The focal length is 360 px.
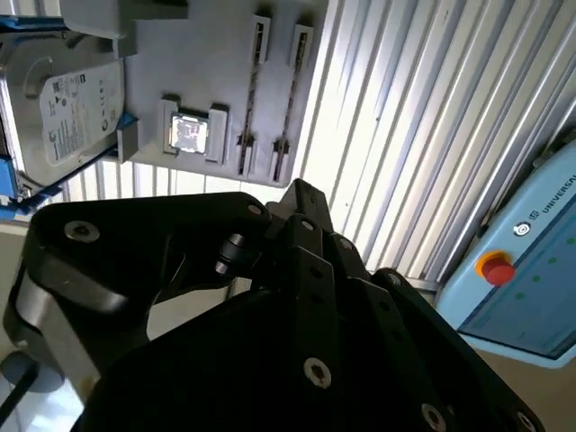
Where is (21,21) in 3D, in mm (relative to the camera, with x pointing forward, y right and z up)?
(200, -150, 110)

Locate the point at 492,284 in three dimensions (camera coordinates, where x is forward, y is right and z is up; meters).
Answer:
(0.378, 0.221, -0.075)

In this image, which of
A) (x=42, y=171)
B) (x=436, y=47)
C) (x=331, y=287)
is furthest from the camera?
(x=436, y=47)

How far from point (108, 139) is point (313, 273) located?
0.973ft

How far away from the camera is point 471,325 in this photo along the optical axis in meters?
0.439

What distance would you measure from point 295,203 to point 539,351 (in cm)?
50.0

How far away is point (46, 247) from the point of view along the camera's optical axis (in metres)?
0.068

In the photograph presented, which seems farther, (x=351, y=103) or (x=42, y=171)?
(x=351, y=103)

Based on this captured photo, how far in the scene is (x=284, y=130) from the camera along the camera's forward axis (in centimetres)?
34.9

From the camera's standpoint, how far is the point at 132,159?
370 mm

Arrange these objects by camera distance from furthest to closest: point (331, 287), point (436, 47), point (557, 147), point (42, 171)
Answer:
point (557, 147), point (436, 47), point (42, 171), point (331, 287)

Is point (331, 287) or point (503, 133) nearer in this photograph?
point (331, 287)

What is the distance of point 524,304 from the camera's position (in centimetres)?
42.0

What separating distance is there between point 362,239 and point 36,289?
0.379m

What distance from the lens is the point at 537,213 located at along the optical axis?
1.166 ft

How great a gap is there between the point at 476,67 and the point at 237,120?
22.8cm

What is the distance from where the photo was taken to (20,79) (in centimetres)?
20.5

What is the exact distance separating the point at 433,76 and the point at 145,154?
29.3cm

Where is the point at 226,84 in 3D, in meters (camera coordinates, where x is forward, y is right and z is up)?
(0.330, -0.056, 0.122)

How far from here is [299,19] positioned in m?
0.303

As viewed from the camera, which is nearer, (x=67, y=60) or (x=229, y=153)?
(x=67, y=60)

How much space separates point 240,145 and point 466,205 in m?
0.258

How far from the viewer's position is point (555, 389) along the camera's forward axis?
537 millimetres
